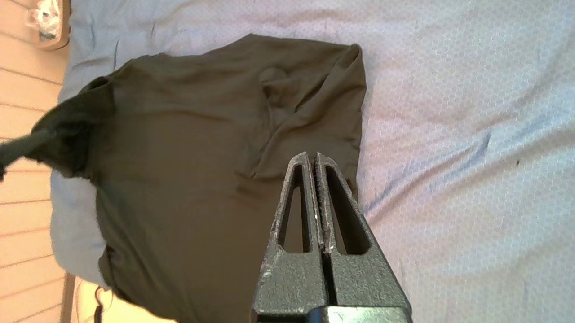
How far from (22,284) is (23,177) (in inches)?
18.66

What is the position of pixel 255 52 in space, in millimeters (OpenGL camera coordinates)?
(-50, 170, -443)

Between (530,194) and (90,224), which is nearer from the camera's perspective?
(530,194)

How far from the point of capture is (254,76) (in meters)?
0.44

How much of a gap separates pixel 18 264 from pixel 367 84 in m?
1.56

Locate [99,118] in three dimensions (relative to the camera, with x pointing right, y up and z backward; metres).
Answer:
(-0.339, 0.081, -0.513)

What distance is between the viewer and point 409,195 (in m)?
0.38

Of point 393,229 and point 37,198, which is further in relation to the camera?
point 37,198

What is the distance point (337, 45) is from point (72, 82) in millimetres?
522

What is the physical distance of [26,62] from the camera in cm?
106.0

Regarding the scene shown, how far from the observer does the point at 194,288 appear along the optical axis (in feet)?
1.56

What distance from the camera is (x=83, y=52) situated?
559mm

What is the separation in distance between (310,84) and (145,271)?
1.387 feet

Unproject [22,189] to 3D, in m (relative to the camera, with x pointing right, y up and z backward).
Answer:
(-1.058, -0.101, -1.139)

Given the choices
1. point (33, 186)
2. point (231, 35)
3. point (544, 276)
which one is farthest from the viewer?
point (33, 186)

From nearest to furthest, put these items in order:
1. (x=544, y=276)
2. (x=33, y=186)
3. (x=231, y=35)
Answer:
(x=544, y=276) < (x=231, y=35) < (x=33, y=186)

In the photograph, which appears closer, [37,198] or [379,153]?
[379,153]

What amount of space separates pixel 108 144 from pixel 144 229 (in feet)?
0.55

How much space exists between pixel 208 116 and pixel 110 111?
197 mm

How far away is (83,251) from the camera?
554 mm

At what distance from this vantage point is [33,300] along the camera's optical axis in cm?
127.5

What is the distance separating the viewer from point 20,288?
121.7cm

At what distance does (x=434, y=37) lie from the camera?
14.90 inches
